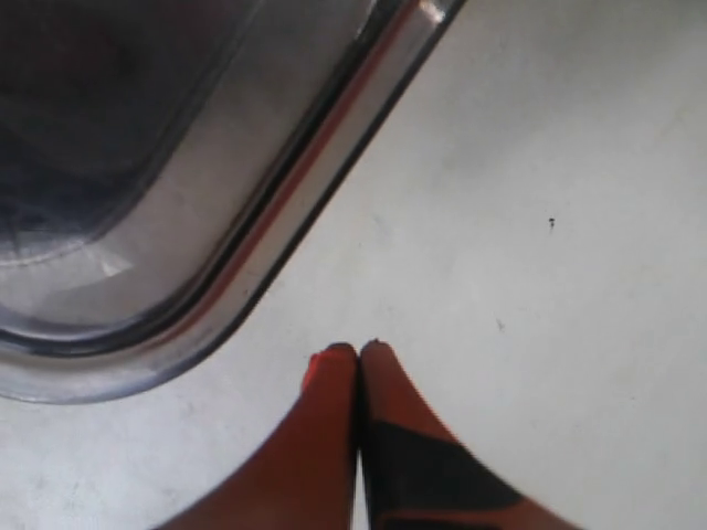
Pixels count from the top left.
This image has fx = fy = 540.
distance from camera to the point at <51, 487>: 7 inches
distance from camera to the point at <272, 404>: 7 inches
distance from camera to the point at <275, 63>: 7 inches
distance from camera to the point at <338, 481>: 3 inches
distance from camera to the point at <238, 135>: 7 inches
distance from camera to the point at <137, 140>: 7 inches
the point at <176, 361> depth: 4 inches
